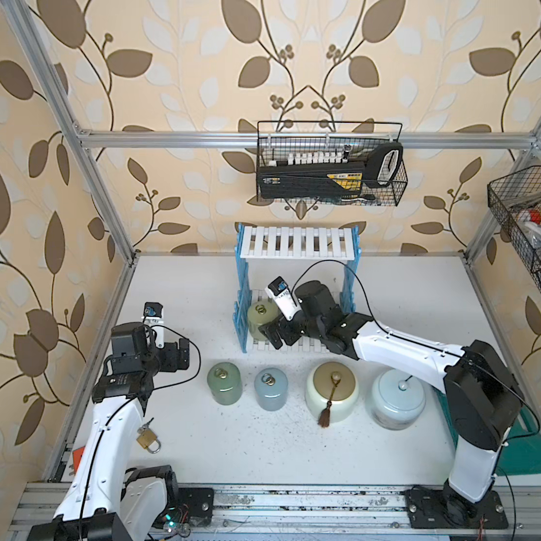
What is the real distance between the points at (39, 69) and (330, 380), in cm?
95.5
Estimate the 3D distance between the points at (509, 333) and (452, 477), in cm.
61.5
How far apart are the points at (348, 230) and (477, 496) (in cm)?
59.8
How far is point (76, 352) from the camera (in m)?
0.979
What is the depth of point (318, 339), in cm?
69.3
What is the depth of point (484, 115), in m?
0.898
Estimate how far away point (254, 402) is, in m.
0.901
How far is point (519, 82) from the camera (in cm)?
84.3
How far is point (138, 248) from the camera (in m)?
1.262
